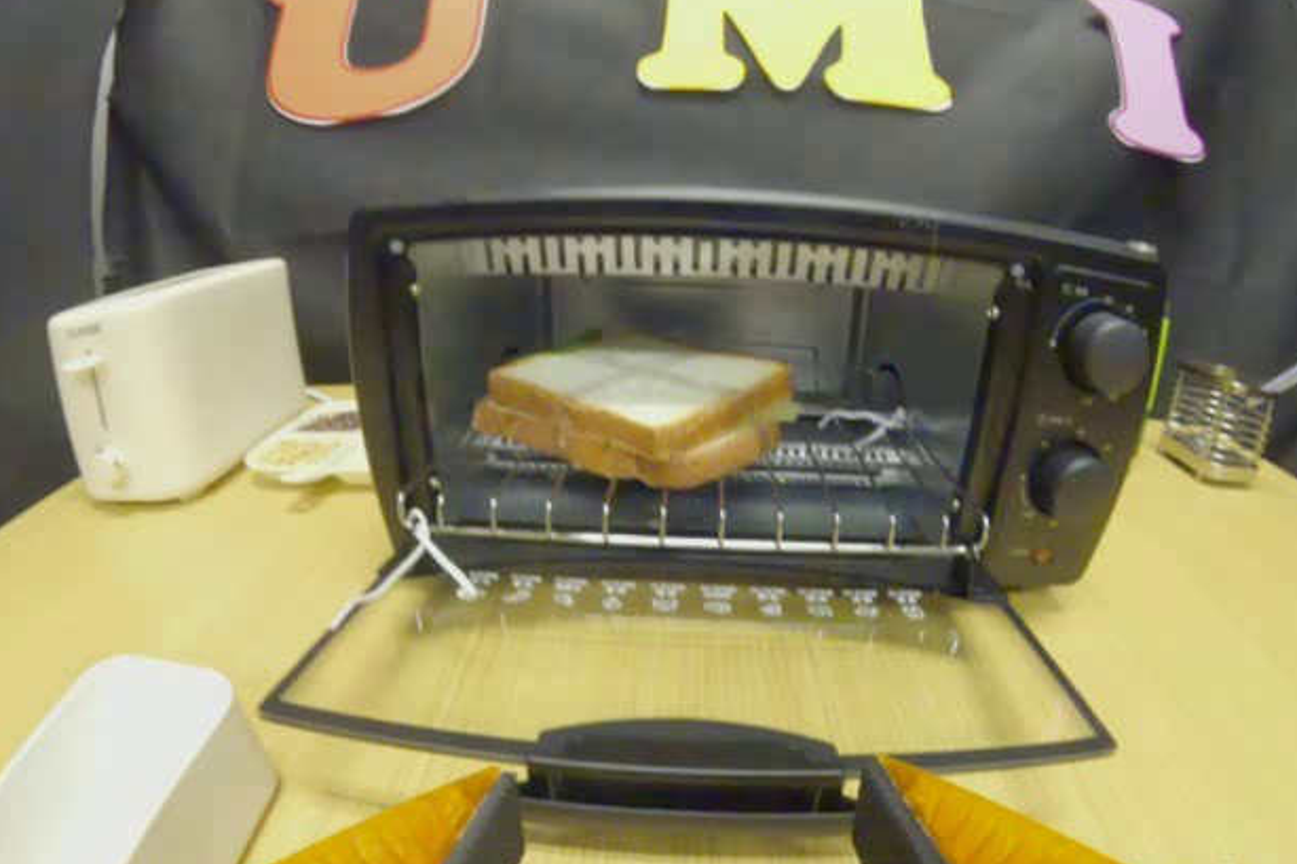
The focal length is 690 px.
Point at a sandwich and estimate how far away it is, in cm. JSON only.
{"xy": [634, 408], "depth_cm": 25.6}
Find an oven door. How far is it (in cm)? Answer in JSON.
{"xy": [687, 668], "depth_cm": 25.4}
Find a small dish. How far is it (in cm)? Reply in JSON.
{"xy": [311, 444], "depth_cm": 44.7}
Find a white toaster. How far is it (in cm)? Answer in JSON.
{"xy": [174, 377], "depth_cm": 34.7}
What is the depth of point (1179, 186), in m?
0.600
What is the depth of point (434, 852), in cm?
10.6
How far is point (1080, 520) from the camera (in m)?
0.269
